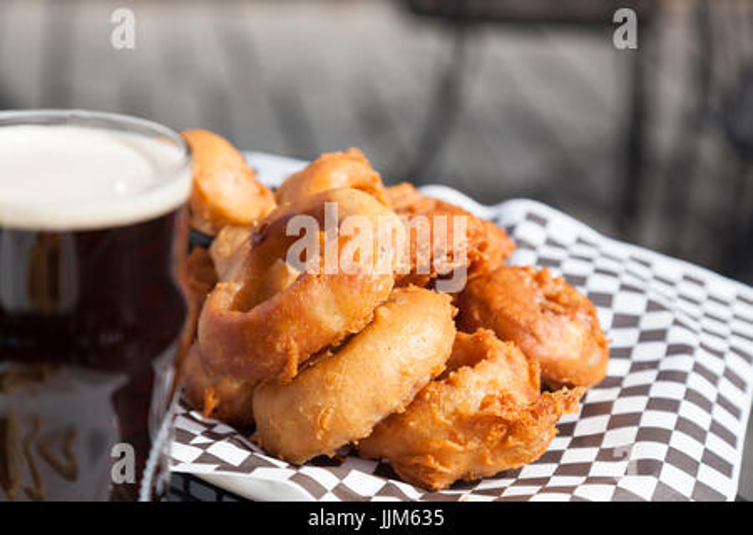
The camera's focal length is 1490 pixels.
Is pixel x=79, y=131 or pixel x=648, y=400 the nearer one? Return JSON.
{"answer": "pixel x=79, y=131"}
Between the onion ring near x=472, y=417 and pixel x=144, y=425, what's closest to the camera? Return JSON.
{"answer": "pixel x=144, y=425"}
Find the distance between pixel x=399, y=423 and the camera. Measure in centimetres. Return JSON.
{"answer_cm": 58.8}
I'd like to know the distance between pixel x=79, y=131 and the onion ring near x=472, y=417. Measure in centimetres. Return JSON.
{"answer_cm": 19.1}
